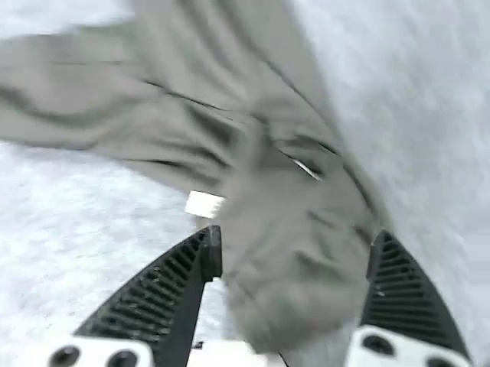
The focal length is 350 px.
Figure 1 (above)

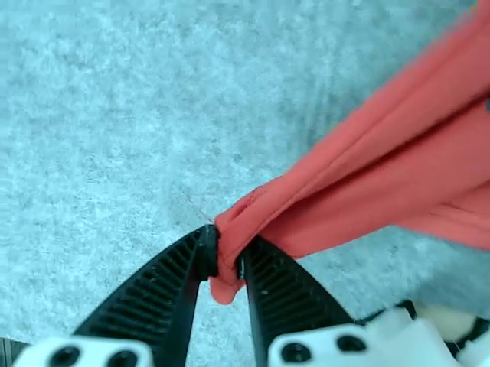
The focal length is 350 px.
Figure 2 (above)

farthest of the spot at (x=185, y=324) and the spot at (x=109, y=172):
the spot at (x=109, y=172)
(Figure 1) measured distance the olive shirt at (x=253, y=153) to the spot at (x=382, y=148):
9.3 centimeters
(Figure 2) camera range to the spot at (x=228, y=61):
17.1 centimeters
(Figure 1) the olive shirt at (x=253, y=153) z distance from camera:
25.5 centimeters
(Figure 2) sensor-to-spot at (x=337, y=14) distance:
15.7 centimeters
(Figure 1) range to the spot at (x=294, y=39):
25.3 centimeters
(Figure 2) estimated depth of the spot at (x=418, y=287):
18.7 centimeters
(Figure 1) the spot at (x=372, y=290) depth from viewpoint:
9.2 centimeters
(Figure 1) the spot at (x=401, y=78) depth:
25.0 centimeters
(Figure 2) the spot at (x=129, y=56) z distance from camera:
17.9 centimeters
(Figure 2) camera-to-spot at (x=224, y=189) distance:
19.1 centimeters
